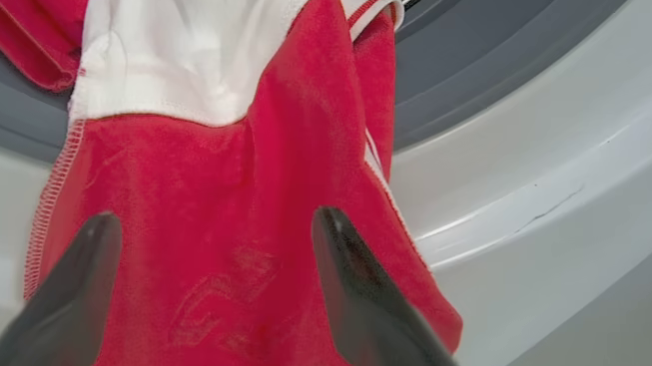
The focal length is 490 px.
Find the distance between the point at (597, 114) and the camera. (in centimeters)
approximately 23.5 cm
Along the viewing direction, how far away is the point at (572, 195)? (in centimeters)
approximately 25.4 cm
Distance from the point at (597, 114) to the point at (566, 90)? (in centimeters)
approximately 2.3 cm
